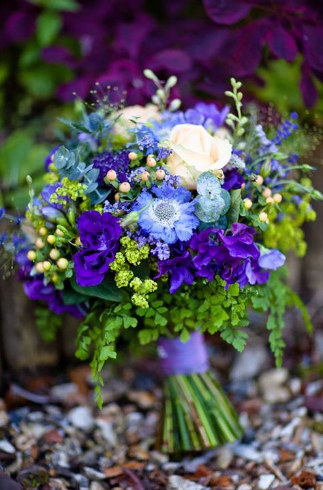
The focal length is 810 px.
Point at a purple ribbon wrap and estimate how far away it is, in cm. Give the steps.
Pixel: (183, 355)
Edge pixels: (159, 355), (206, 354)
Span in the image = sqrt((206 - 159)**2 + (355 - 354)**2) = 47 px
True span ~ 5.0 cm
Distance from the camera = focal length * true span / span in the image = 810 * 5.0 / 47 = 86.2 cm
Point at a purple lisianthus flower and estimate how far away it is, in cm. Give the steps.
Pixel: (96, 246)
Edge pixels: (87, 285), (103, 213)
Span in the image = sqrt((103 - 87)**2 + (285 - 213)**2) = 74 px
True span ~ 6.4 cm
Distance from the camera = focal length * true span / span in the image = 810 * 6.4 / 74 = 70.1 cm
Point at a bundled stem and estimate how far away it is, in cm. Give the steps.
Pixel: (196, 415)
Edge pixels: (185, 375), (205, 448)
Span in the image = sqrt((205 - 185)**2 + (448 - 375)**2) = 76 px
True span ~ 7.9 cm
Distance from the camera = focal length * true span / span in the image = 810 * 7.9 / 76 = 84.2 cm
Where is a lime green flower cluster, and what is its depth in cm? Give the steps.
Pixel: (129, 275)
Edge pixels: (123, 237), (142, 307)
Span in the image = sqrt((142 - 123)**2 + (307 - 237)**2) = 73 px
True span ~ 6.3 cm
Distance from the camera = focal length * true span / span in the image = 810 * 6.3 / 73 = 69.9 cm
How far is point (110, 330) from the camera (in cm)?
72.4
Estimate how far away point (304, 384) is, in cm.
97.4
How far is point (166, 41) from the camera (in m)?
0.977
